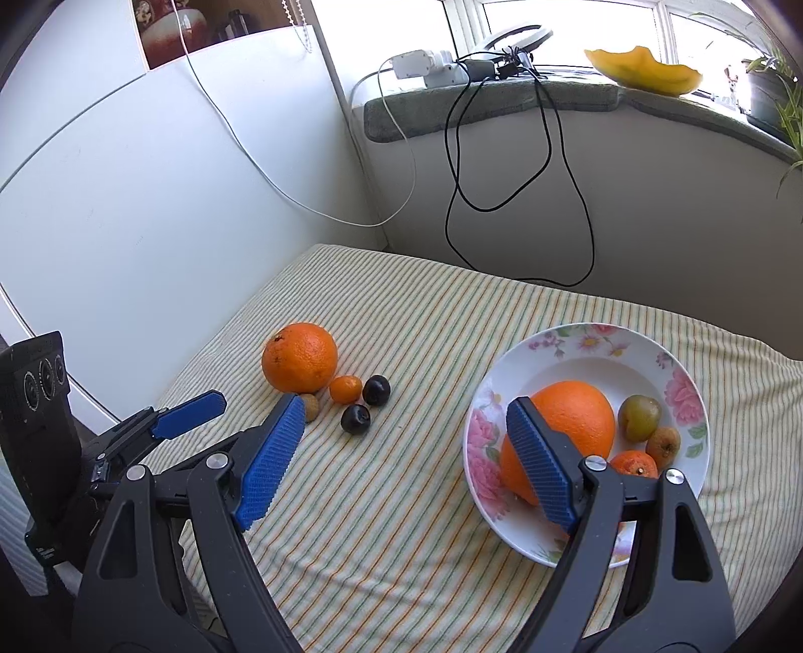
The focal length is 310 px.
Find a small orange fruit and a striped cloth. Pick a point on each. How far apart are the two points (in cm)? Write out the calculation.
Small orange fruit: at (347, 389), depth ~ 25.3 cm
Striped cloth: at (375, 549), depth ~ 16.3 cm
Offset across the image ~ 9.9 cm
Depth offset = 25.3 - 16.3 = 9.0 cm
Distance = sqrt(offset across the image**2 + depth offset**2) = sqrt(9.9**2 + 9.0**2) = 13.4 cm
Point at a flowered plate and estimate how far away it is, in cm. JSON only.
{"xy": [615, 359], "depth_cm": 19.5}
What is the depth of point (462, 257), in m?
0.578
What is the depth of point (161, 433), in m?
0.147
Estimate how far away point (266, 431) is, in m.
0.085
